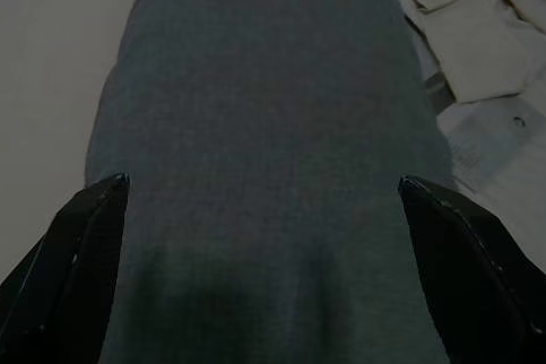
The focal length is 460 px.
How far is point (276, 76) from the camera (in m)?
0.291
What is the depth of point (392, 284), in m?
0.223
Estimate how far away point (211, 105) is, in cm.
27.2
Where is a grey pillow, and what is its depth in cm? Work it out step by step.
Pixel: (263, 117)
Edges: (87, 166), (449, 166)
Size in pixels = 449 - 87 = 362 px
Physical size ~ 21.6 cm
Depth = focal length * physical size / size in pixels = 460 * 21.6 / 362 = 27.4 cm
